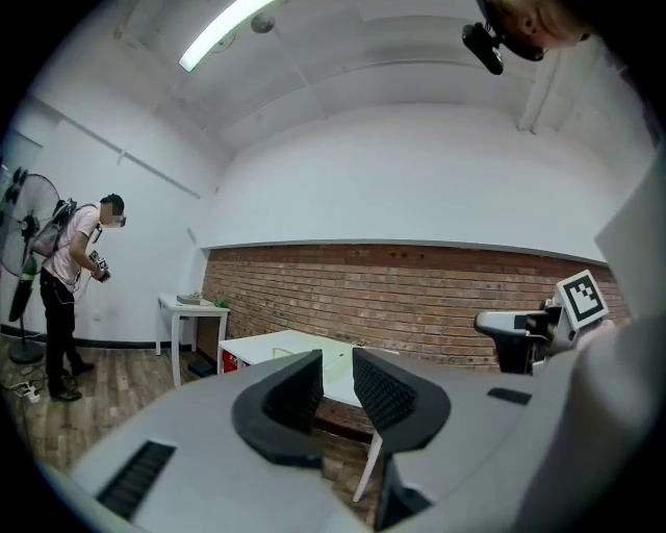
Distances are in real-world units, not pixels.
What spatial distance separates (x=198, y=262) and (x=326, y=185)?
1995mm

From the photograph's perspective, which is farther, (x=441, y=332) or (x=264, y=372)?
(x=441, y=332)

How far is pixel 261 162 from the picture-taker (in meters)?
1.66

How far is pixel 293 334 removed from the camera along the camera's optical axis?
102.3 cm

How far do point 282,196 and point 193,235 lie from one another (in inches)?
60.56

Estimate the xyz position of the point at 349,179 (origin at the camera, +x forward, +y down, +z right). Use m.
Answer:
(1.098, -0.674, 0.100)

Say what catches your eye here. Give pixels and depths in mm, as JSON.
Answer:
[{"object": "table", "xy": [274, 345], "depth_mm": 755}]

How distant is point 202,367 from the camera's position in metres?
1.21

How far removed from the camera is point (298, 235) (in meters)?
1.15

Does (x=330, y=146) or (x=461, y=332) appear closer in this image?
(x=461, y=332)

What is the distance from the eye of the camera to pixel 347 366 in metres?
0.61

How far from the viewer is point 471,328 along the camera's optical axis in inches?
29.19

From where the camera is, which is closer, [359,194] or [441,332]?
[441,332]

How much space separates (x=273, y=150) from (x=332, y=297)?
195.2 centimetres

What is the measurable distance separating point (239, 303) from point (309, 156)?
1608 millimetres

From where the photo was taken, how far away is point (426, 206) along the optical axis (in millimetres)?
854

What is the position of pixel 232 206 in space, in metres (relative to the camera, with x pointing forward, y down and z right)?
(1.635, -0.748, -1.250)

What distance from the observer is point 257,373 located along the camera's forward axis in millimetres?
69
